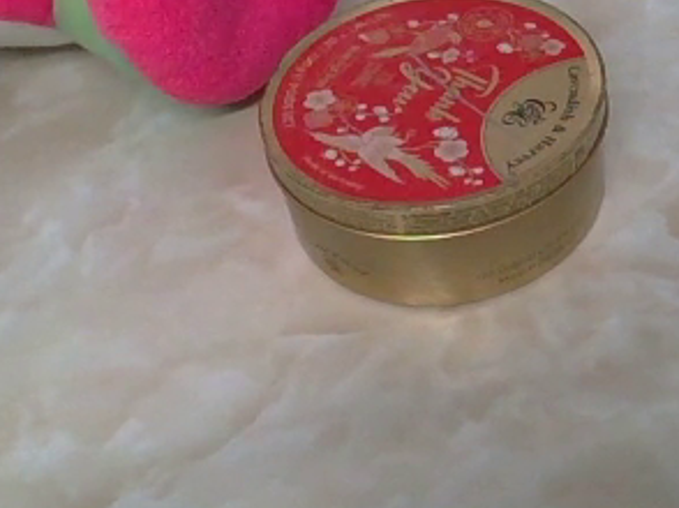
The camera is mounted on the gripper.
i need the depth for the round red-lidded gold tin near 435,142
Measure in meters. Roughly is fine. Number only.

0.24

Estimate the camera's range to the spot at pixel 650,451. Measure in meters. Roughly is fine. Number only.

0.21

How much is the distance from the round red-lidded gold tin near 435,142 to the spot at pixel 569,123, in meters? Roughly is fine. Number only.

0.04

